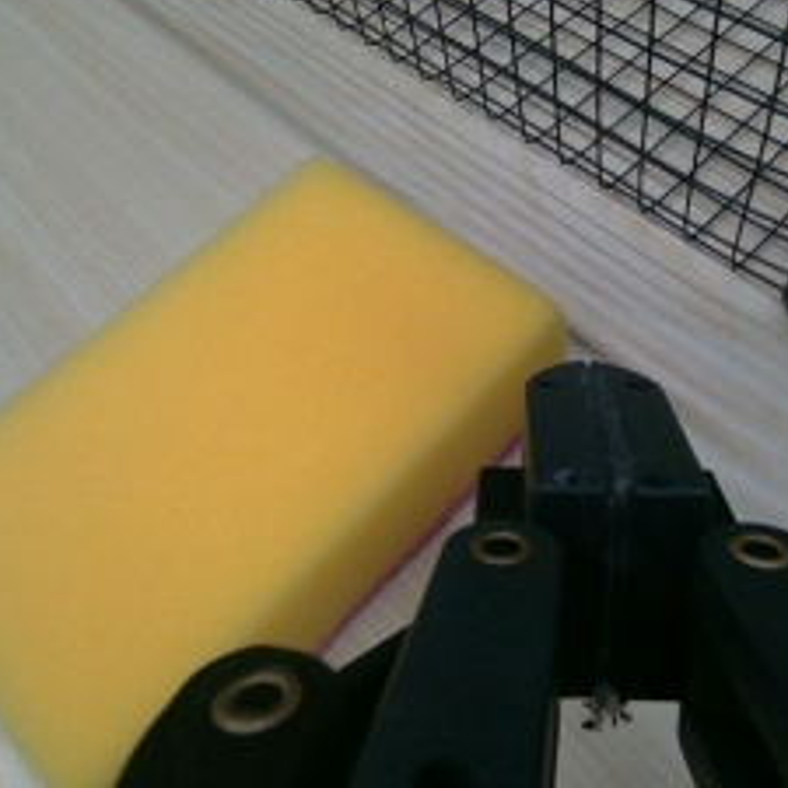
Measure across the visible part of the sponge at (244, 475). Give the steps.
Real span ≈ 7.2 cm
Endpoints: (118, 319), (353, 611)
Span in pixels = √((353 - 118)² + (611 - 319)²) = 375 px
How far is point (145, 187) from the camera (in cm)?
20.8
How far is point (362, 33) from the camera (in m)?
0.232
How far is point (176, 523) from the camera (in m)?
0.126
